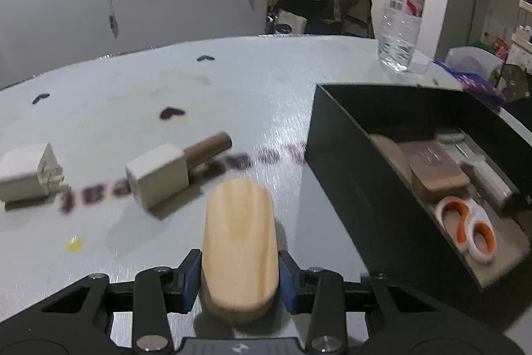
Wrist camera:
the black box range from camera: 15.2 cm
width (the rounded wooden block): 3.6 cm
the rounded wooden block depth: 14.1 cm
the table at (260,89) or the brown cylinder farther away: the table
